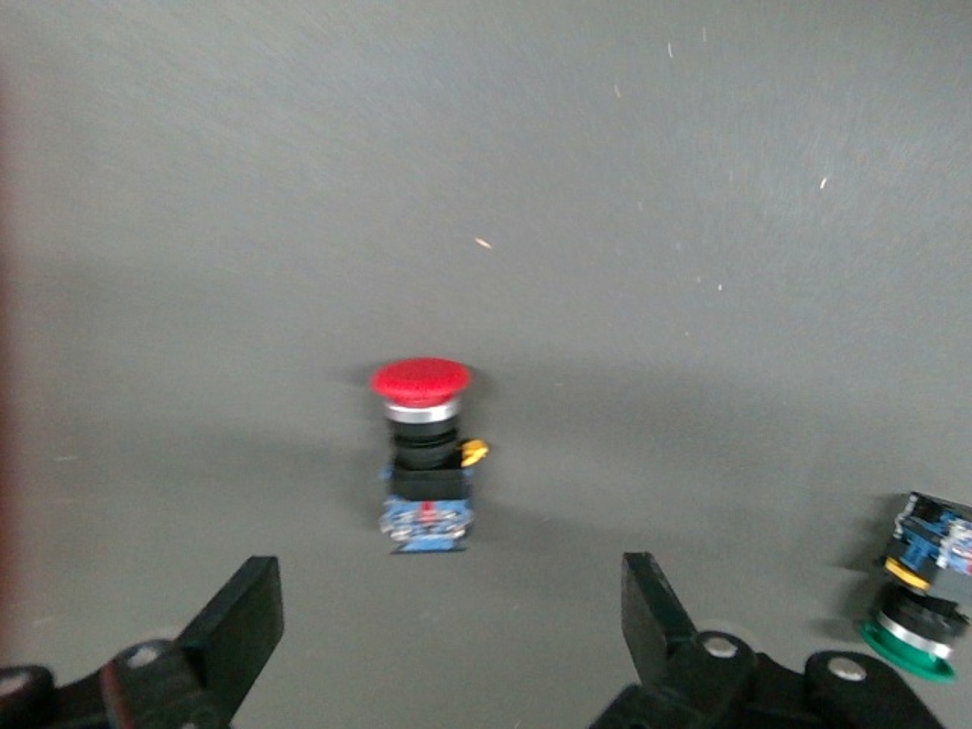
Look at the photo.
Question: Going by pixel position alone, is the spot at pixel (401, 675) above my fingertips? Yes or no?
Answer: No.

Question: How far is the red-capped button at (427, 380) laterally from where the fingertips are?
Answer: Roughly 0.6 in to the left.

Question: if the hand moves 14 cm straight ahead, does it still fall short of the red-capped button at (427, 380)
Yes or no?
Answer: No

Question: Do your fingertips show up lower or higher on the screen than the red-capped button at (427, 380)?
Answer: The fingertips are lower in the image.

